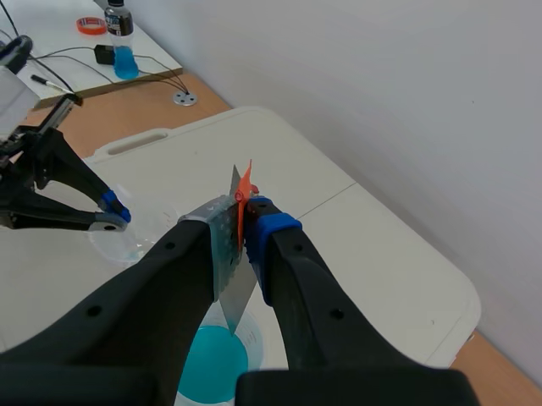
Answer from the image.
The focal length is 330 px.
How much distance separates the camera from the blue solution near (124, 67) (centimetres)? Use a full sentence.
The distance from the camera to the blue solution near (124, 67) is 97.9 cm.
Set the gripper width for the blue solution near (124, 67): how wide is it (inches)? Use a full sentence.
Measured across, the blue solution near (124, 67) comes to 2.3 in.
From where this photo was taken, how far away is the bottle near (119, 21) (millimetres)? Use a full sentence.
The z-distance from the camera to the bottle near (119, 21) is 867 mm.
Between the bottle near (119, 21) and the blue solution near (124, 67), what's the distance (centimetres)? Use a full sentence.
The distance from the bottle near (119, 21) to the blue solution near (124, 67) is 14.1 cm.
